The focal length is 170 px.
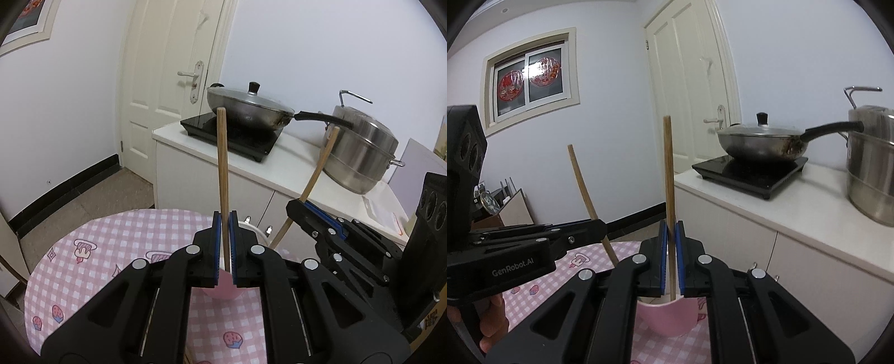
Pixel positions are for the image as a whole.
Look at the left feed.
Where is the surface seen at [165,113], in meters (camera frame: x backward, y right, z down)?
(-1.064, -0.395, -0.396)

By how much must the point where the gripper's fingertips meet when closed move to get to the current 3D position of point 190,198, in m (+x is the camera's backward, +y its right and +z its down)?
(-0.410, -0.109, 0.048)

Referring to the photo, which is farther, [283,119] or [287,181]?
[283,119]

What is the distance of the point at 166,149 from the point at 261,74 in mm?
581

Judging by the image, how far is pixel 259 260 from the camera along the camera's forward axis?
71 mm

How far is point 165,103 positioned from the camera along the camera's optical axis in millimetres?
1028

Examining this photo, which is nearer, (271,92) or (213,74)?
(271,92)

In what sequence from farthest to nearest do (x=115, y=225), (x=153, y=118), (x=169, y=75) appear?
1. (x=153, y=118)
2. (x=169, y=75)
3. (x=115, y=225)

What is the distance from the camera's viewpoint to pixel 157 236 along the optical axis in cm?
28.7

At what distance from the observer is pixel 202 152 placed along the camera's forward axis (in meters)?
0.453

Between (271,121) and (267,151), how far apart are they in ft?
0.360

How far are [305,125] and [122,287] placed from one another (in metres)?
0.878

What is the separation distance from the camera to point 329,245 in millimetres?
95

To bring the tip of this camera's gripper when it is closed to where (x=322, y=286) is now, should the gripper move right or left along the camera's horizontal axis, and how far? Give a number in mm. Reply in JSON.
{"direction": "right", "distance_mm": 42}

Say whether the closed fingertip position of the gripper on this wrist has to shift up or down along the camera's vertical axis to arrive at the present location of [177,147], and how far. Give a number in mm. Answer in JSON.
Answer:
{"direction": "up", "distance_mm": 105}

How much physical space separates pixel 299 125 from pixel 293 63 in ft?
1.014

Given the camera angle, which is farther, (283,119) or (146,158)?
(146,158)

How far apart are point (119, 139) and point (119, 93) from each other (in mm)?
448

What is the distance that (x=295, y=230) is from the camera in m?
0.426

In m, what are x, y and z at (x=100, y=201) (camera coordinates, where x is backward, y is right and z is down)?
(-1.119, -1.005, 0.229)

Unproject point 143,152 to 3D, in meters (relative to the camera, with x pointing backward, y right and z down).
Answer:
(-1.331, -0.681, -0.170)

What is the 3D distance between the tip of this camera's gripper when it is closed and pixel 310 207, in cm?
7.6

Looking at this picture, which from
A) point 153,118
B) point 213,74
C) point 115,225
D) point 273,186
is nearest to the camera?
point 115,225

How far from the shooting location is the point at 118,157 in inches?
59.76

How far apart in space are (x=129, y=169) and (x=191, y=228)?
4.930ft

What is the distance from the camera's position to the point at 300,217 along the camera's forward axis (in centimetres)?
13.7

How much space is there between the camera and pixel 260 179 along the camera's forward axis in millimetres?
411
